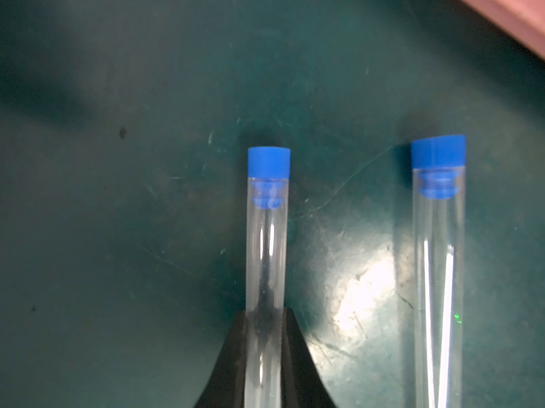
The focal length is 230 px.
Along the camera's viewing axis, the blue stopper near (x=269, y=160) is 3 inches out.
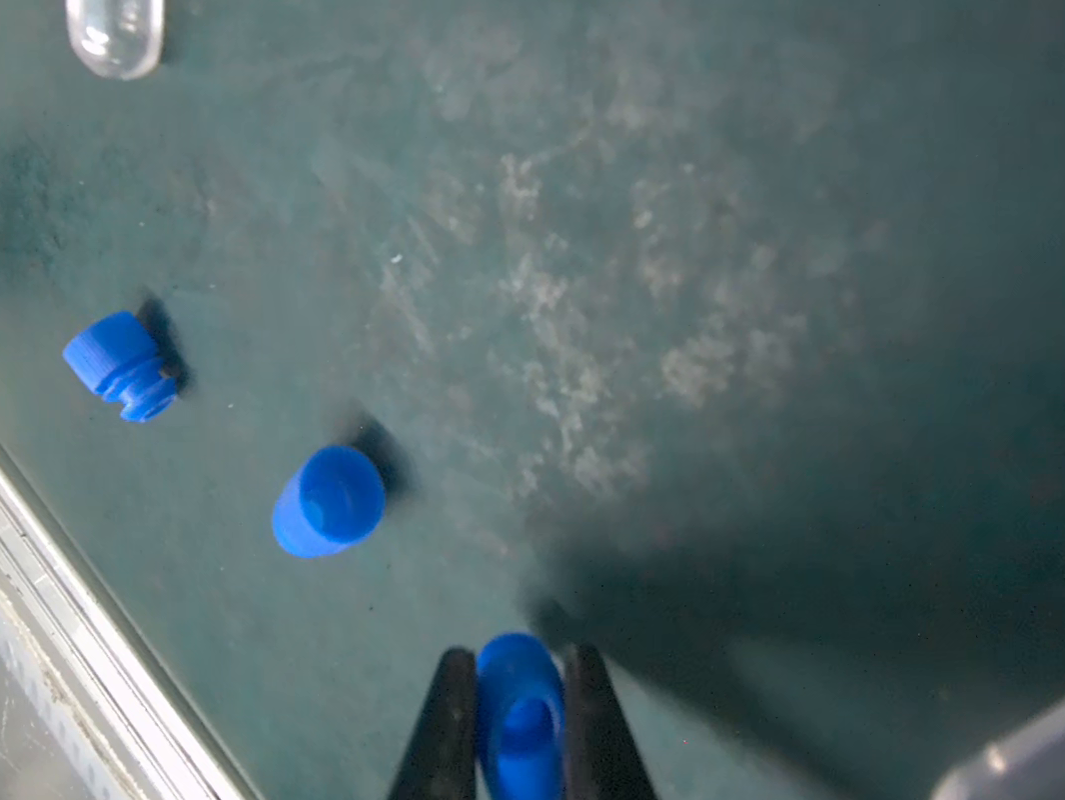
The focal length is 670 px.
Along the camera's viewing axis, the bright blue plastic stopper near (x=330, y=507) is 4 inches out.
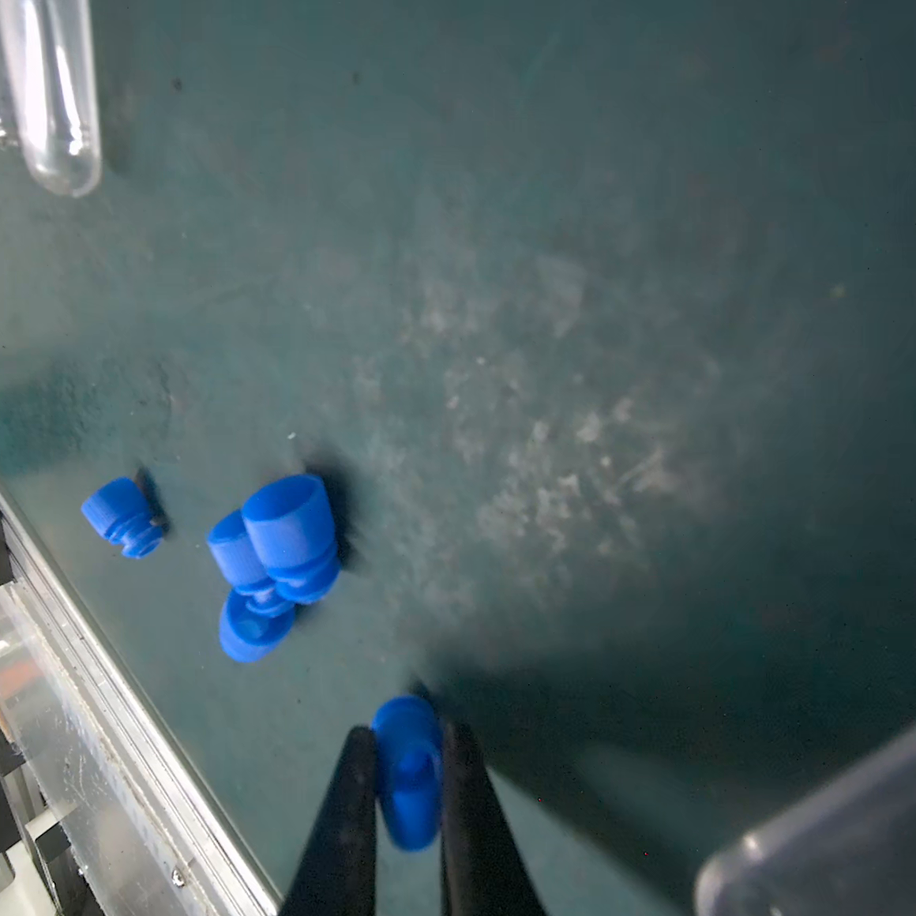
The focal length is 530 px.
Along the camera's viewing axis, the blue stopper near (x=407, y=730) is 4 inches out.
